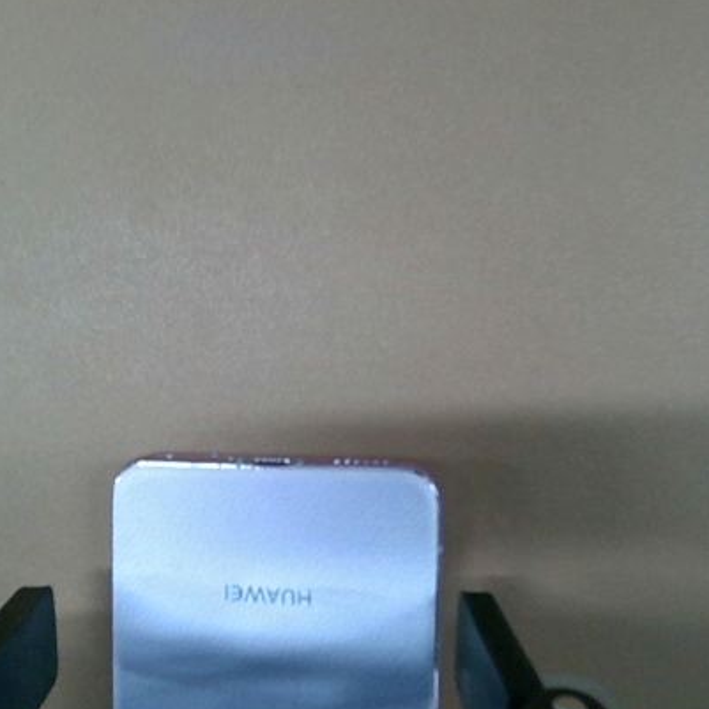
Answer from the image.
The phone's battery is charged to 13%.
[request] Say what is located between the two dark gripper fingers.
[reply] a Huawei phone
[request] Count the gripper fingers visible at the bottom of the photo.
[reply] two
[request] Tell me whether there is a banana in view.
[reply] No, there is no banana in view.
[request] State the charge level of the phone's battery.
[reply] The phone's battery is charged to 13%.
